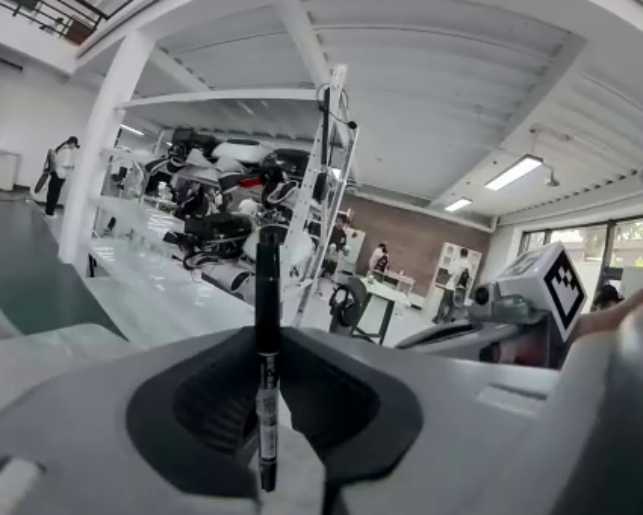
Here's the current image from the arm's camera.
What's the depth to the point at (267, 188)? 0.84 metres
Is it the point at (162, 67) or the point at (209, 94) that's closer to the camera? The point at (209, 94)
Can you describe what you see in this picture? A black pen-like marker stands upright between dark gripper fingers in a bright white workshop, with a rack piled with equipment and a few people in the background.
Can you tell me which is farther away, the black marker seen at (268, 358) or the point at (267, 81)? The point at (267, 81)
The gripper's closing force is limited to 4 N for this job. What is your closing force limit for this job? My closing force is limited to 4 N.
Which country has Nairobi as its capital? Kenya
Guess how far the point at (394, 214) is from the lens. 5.39 metres
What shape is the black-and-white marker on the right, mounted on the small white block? A square, tilted like a diamond
